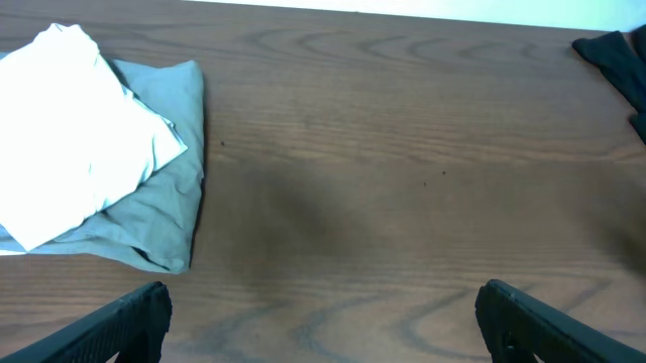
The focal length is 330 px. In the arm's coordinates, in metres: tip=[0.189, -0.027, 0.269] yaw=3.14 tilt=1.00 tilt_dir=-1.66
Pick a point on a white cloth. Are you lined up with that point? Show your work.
White cloth: pixel (86, 141)
Going straight down, the gripper lands at: (285, 352)
Error right in the picture ≈ -0.219 m
Error up in the picture ≈ 0.183 m
Picture right, in the arm's axes = (cos(yaw), sin(yaw)) = (cos(3.14), sin(3.14)) = (-1.000, 0.002)
Picture up, in the arm's axes = (-sin(yaw), cos(yaw)) = (-0.002, -1.000)
Move = error right · picture right + error up · picture up = -0.219 · (-1.000, 0.002) + 0.183 · (-0.002, -1.000) = (0.219, -0.183) m
New position = tip + move = (0.189, -0.027) + (0.219, -0.183) = (0.408, -0.210) m
Length of the move = √(0.219² + (-0.183)²) = 0.285 m
Lined up (within 0.02 m)? 0.285 ≥ 0.02, so no
